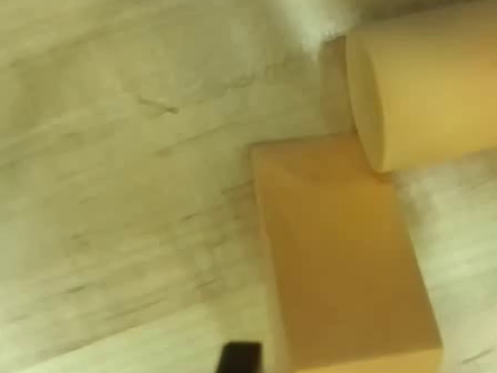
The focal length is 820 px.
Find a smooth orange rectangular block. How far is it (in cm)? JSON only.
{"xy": [354, 347], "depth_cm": 19.5}
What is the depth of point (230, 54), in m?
0.222
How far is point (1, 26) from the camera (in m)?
0.210
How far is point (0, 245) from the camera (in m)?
0.221
